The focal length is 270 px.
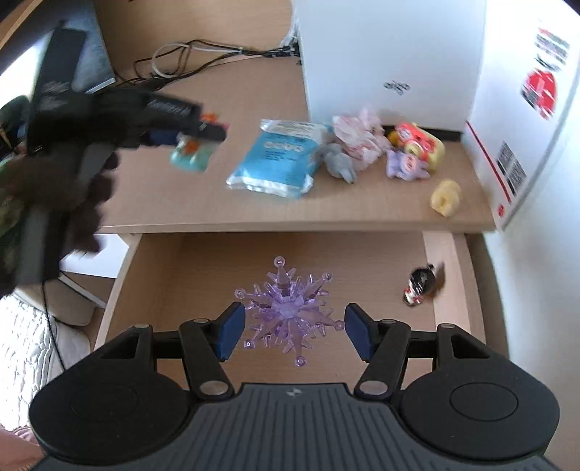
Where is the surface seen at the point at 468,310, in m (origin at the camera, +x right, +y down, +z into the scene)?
(0.167, 0.061, 0.230)

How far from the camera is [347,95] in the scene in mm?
295

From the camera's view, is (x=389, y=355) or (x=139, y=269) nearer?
(x=389, y=355)

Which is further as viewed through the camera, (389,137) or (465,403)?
(389,137)

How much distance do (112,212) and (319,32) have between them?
1.134 feet

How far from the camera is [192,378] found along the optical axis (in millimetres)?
60

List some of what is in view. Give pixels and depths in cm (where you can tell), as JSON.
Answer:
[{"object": "open drawer", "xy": [446, 254], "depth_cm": 28.8}, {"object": "white computer case", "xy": [392, 54], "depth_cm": 24.2}, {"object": "purple toy", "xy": [402, 165], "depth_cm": 28.9}, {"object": "blue packet", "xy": [276, 159], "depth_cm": 28.9}, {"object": "clear purple snowflake ornament", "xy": [288, 312]}, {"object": "red-yellow toy", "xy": [417, 143], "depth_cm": 28.1}]

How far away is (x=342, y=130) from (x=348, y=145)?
0.023 m

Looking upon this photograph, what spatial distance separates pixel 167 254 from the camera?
1.308 ft

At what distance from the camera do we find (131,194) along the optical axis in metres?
0.335

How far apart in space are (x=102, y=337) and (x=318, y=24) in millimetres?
444

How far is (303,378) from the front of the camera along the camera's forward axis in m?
0.305

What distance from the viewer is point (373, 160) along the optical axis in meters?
0.302

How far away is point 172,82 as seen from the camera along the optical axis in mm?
587

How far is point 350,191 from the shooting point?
295 mm

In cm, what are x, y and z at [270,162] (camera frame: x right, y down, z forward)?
(-3.0, -9.3, 29.0)

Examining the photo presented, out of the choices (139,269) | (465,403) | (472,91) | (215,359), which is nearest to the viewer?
(465,403)
